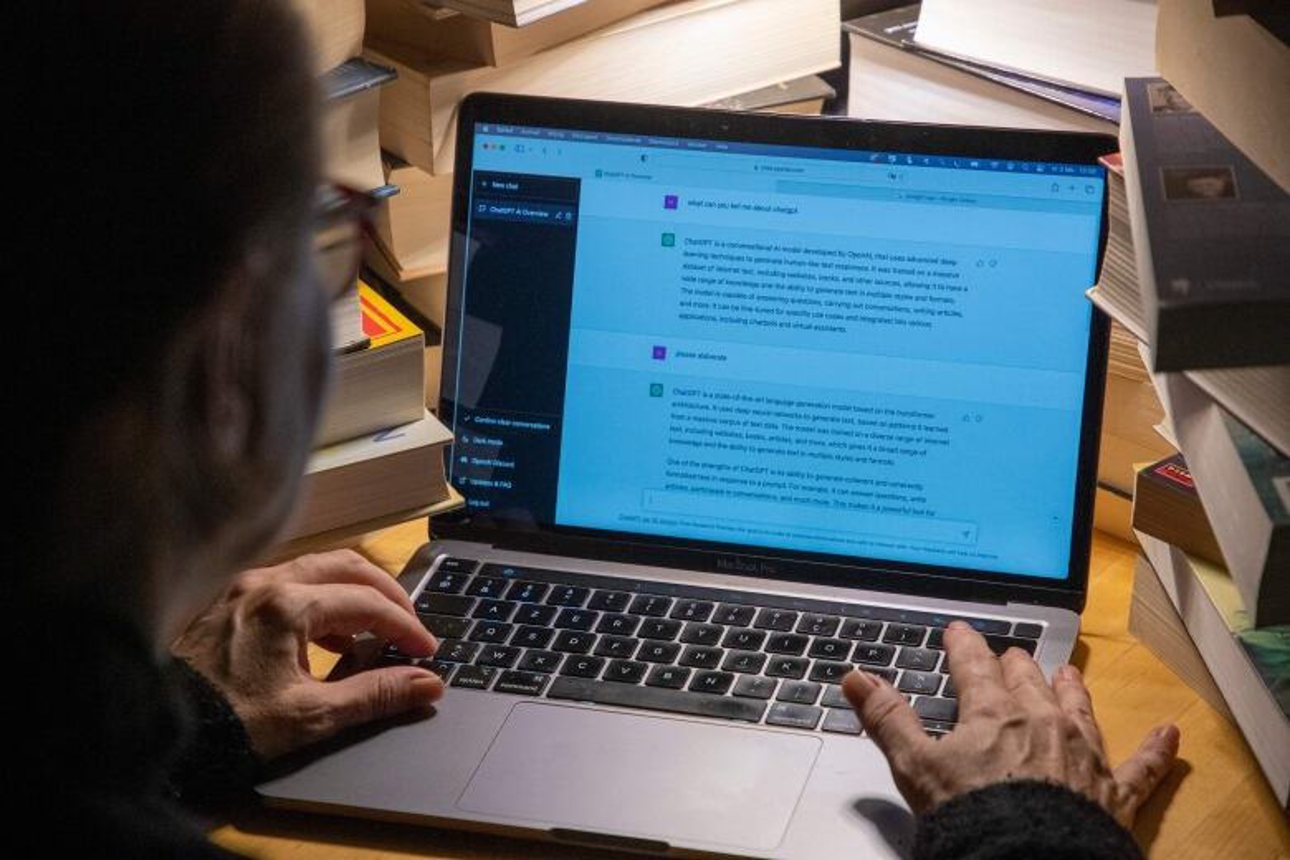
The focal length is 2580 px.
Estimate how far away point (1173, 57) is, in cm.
104.8
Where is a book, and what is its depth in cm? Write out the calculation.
Location: (940, 88)
Endpoints: (850, 65), (1112, 131)
Span in pixels = sqrt((1112 - 850)^2 + (131 - 65)^2) = 270 px
Physical span: about 13.6 cm
Distance = focal length * physical span / span in pixels = 2580 * 13.6 / 270 = 130.0 cm
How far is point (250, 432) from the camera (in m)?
0.86
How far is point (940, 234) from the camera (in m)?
1.15
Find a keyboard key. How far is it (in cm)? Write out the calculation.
Location: (657, 700)
Endpoints: (551, 687), (764, 711)
Span in pixels = sqrt((764 - 551)^2 + (711 - 687)^2) = 214 px
Physical span: about 9.2 cm
Distance = focal length * physical span / span in pixels = 2580 * 9.2 / 214 = 110.9 cm
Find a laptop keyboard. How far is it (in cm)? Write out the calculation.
Location: (685, 647)
Endpoints: (387, 647), (1032, 652)
Span in pixels = sqrt((1032 - 387)^2 + (652 - 647)^2) = 645 px
Physical span: about 28.3 cm
Distance = focal length * physical span / span in pixels = 2580 * 28.3 / 645 = 113.2 cm
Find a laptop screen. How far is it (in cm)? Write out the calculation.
Location: (774, 346)
Endpoints: (452, 316), (1082, 376)
Span in pixels = sqrt((1082 - 452)^2 + (376 - 316)^2) = 633 px
Physical span: about 28.8 cm
Distance = focal length * physical span / span in pixels = 2580 * 28.8 / 633 = 117.4 cm
